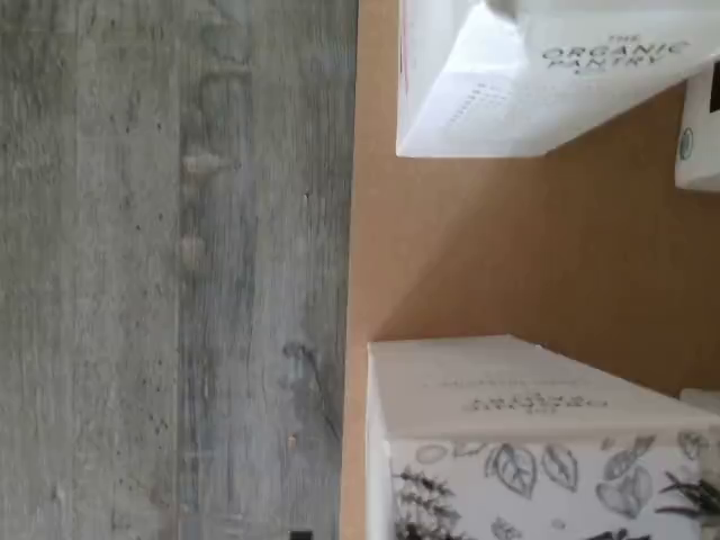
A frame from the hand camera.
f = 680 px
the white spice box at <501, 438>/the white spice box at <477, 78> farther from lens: white spice box at <477, 78>
